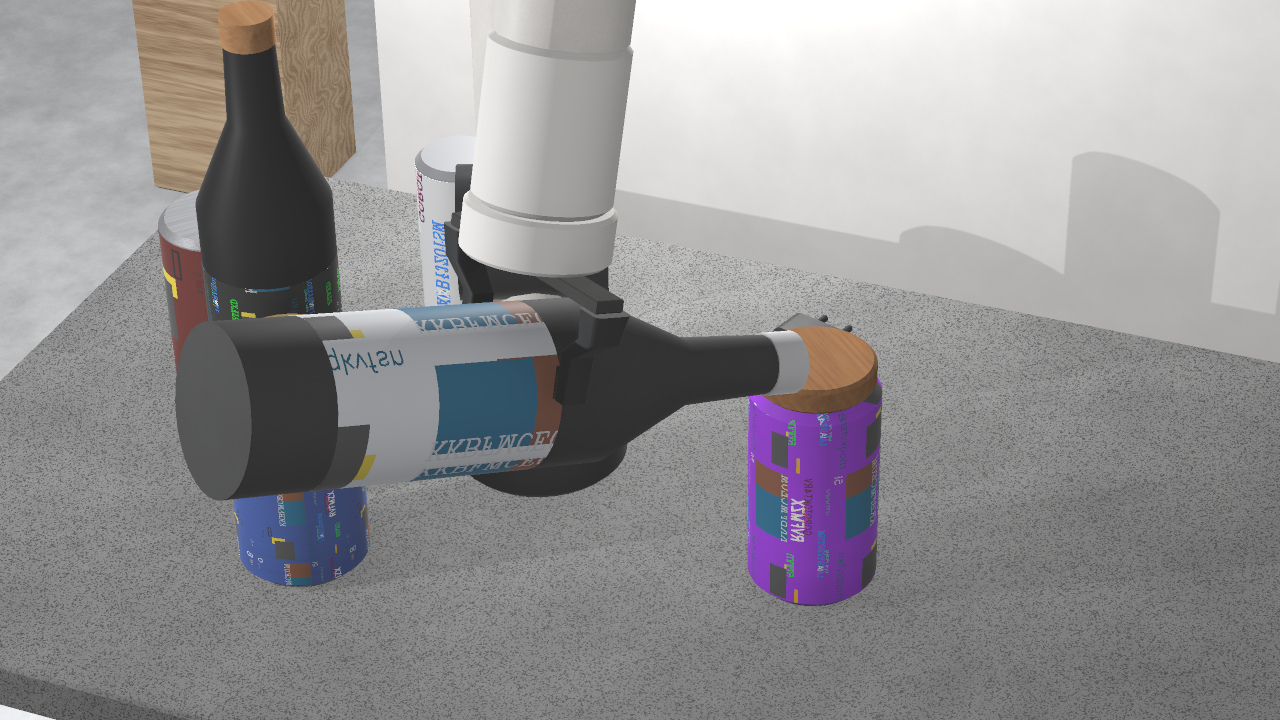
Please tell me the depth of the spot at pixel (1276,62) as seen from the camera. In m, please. 2.01
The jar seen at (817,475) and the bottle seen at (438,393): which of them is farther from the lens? jar
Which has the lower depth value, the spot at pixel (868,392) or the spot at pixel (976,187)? spot at pixel (868,392)
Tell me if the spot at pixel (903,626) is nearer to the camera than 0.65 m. No
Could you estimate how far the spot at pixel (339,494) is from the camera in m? 1.63
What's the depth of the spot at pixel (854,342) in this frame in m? 1.60
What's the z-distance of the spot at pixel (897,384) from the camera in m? 1.82
